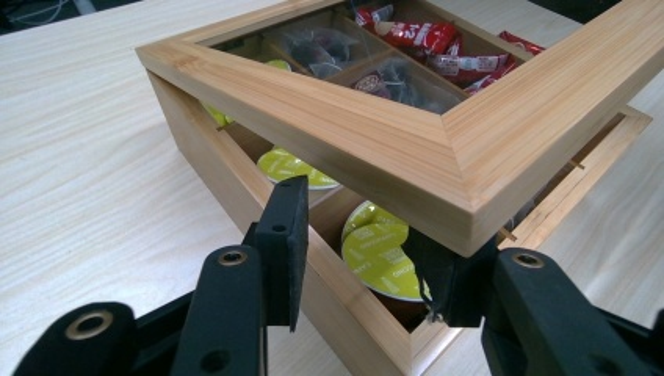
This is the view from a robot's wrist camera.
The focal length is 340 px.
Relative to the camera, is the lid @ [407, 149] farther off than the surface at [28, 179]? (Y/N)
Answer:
N.
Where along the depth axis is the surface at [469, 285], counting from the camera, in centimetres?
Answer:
7.8 cm.
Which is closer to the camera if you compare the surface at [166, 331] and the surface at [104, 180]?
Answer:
The surface at [166, 331].
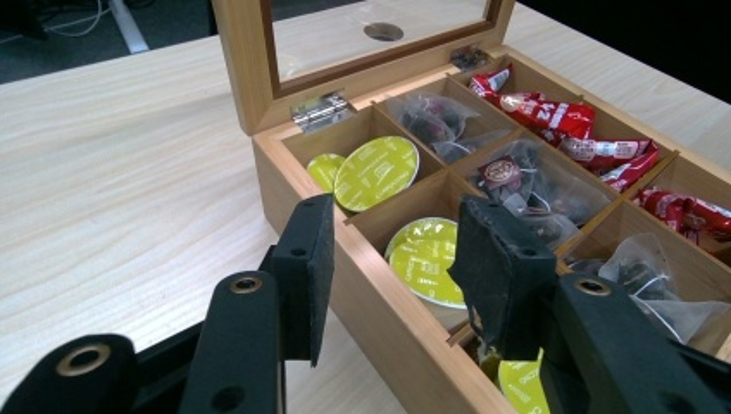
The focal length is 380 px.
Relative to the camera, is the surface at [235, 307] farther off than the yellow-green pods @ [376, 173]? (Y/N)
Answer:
N.
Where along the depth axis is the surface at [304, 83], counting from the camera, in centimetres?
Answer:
21.8 cm.
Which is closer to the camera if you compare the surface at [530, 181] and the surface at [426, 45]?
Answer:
The surface at [530, 181].
